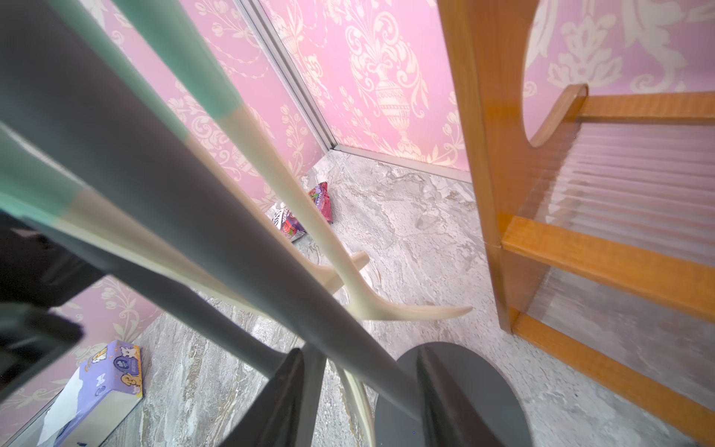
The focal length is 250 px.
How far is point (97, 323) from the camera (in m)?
0.568
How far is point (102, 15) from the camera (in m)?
0.443
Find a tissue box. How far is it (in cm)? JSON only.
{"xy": [108, 392], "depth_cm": 40.0}
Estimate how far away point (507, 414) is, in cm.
22.3
